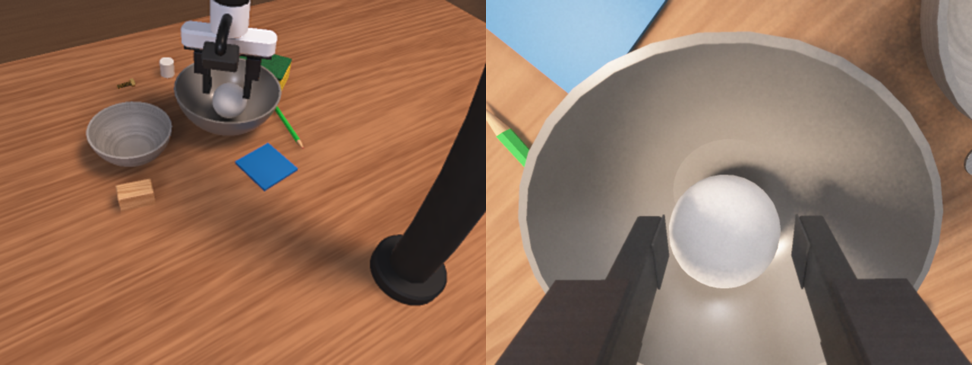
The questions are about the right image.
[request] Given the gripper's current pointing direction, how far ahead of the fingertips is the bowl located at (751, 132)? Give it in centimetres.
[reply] Roughly 5.5 cm.
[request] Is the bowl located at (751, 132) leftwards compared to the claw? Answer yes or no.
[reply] No.
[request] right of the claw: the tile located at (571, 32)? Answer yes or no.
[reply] No.
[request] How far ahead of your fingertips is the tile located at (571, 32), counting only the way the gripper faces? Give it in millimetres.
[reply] Roughly 57 mm.
